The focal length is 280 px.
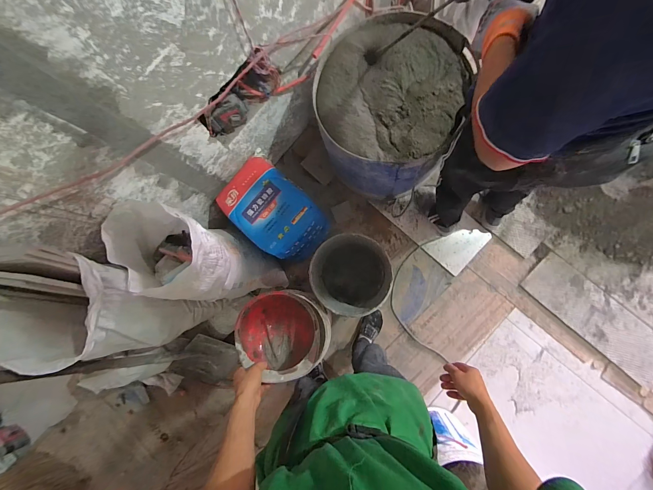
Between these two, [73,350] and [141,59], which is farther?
[73,350]

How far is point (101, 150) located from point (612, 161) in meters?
1.071

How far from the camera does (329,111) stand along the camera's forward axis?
40.97 inches

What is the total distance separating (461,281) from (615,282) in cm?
60.5

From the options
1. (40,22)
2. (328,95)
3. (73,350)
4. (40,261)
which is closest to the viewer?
(40,22)

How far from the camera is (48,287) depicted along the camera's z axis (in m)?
0.676

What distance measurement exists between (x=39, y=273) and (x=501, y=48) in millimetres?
1021

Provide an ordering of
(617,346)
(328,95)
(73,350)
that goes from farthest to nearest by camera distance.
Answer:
(617,346) → (328,95) → (73,350)

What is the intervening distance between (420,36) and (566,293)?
118.7 centimetres

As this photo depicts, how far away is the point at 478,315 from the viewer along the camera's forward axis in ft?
4.116

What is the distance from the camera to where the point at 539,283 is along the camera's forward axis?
4.011 feet

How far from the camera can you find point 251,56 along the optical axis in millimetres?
863

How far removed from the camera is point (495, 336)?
4.057ft

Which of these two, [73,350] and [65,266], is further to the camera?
[73,350]

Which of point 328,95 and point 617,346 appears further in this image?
point 617,346

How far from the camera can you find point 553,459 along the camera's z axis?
1088 mm

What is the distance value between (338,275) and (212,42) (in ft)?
2.943

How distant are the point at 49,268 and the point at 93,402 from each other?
1.101 meters

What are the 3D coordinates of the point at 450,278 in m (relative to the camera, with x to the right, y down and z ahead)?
(0.567, 0.152, 1.291)

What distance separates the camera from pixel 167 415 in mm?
1337

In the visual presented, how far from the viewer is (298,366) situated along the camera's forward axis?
0.657 meters

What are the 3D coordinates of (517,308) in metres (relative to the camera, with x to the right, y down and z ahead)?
(0.830, 0.275, 1.231)

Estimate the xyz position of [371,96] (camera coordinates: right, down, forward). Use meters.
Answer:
(0.166, -0.542, 1.032)
